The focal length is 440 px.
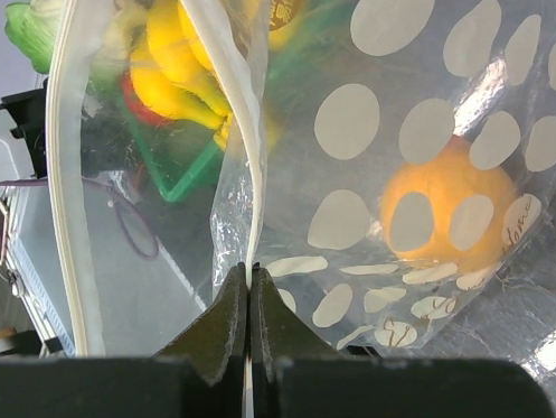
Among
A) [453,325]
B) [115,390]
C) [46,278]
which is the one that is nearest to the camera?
[115,390]

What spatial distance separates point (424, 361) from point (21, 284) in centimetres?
102.1

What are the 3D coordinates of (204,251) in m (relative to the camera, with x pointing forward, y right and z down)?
(0.497, -0.085, 0.049)

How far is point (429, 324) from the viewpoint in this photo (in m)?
0.316

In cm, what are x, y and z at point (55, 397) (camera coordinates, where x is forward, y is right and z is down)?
(3.1, -1.7, 1.4)

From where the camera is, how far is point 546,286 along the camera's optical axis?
0.280 metres

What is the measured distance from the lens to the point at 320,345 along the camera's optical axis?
0.084 m

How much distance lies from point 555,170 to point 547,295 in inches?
3.07

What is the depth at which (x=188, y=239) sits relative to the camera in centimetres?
49.9

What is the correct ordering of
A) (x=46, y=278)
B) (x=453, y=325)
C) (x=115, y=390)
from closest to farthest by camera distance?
(x=115, y=390) < (x=453, y=325) < (x=46, y=278)

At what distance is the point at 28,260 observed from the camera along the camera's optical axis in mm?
840

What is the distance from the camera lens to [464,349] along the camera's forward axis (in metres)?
0.316

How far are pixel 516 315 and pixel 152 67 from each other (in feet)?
1.027

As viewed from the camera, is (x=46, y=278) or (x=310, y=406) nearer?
(x=310, y=406)

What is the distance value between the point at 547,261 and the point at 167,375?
0.992ft

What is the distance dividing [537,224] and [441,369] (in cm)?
28.7

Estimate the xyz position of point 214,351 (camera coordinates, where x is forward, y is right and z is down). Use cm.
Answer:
(7.9, -1.2, 2.6)

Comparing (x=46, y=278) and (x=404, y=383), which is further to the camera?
(x=46, y=278)

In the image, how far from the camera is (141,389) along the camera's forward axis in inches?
1.26

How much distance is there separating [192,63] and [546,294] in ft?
0.938

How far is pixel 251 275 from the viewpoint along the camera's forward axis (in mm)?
134

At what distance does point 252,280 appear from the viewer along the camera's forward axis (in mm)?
129
